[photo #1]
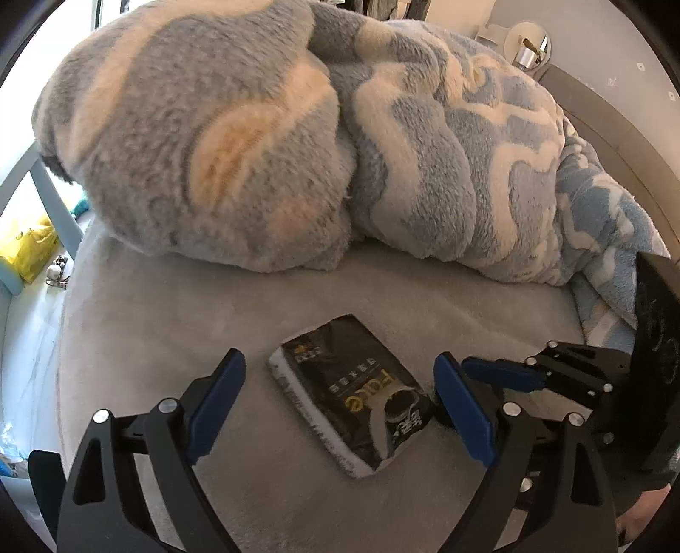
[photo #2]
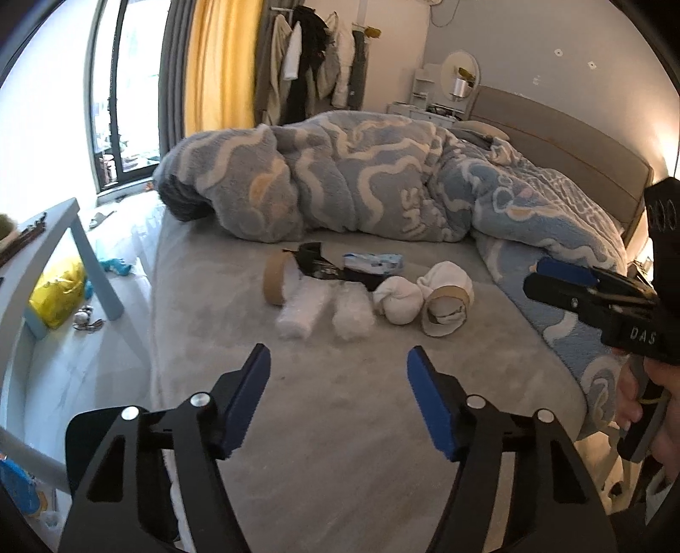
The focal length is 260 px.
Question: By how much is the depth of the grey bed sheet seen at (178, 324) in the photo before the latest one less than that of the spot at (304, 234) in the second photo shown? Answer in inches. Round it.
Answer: 10 in.

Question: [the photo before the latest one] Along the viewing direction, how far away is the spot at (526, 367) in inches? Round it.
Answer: 5 in.

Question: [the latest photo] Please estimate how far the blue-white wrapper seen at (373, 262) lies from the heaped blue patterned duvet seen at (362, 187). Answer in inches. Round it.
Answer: 5 in.

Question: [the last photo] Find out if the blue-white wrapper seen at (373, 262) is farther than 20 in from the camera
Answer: No.

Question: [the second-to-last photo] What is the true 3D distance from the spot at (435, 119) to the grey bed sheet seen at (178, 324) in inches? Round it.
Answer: 7 in.

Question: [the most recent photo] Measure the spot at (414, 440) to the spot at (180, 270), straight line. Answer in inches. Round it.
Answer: 12 in.

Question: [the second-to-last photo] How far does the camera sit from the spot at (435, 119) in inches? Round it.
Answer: 4 in.

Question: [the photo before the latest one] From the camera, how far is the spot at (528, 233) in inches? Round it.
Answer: 6 in.

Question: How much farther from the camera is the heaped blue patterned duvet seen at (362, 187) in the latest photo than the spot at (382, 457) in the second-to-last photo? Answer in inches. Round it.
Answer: 10 in.

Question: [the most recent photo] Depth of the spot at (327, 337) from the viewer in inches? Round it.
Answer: 9 in.

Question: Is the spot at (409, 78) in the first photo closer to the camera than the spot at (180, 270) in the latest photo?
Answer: Yes.

